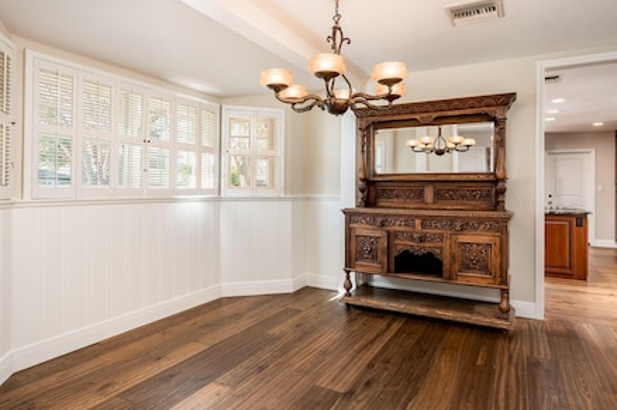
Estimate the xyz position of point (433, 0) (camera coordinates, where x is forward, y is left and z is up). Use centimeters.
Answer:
(265, -87, 140)

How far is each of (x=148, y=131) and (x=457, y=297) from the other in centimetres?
352

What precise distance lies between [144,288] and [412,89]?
3.43 metres

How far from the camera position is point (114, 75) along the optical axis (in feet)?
11.4

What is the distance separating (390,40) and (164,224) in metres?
2.77

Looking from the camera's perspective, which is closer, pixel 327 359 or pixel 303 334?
pixel 327 359

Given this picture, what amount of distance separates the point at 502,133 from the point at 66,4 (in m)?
3.50

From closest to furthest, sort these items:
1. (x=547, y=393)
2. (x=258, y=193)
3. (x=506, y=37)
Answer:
(x=547, y=393) < (x=506, y=37) < (x=258, y=193)

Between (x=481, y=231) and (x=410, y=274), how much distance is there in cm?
80

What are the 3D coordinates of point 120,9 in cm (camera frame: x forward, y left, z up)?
(255, 119, 124)

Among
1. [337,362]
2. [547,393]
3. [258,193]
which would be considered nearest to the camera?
[547,393]

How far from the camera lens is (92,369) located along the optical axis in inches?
104

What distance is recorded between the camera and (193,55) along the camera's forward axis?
3.33 metres

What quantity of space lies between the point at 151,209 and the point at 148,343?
1.28 m

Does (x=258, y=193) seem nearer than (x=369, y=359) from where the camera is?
No

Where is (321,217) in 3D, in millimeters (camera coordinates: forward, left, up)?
(4831, -187, -175)

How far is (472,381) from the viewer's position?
2.35 metres

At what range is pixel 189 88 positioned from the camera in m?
4.23

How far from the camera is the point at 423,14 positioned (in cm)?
286

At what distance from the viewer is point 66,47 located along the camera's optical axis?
10.2 feet

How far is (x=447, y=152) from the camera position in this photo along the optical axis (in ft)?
12.5

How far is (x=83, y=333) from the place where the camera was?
310cm

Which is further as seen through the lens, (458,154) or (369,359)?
(458,154)
